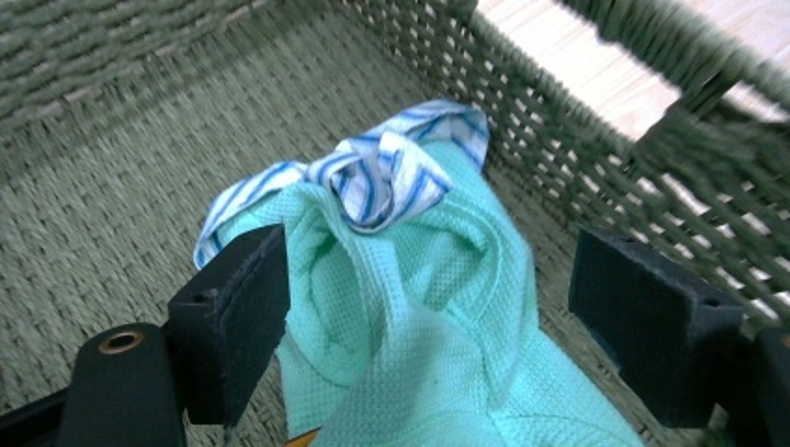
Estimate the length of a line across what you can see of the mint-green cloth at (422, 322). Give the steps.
Actual size: about 11.8 cm
Edges: (284, 389), (534, 269)
Apparent size = sqrt((534 - 284)^2 + (389 - 269)^2) = 277 px
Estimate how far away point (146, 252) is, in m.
0.20
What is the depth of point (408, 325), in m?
0.15
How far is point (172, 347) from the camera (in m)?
0.07
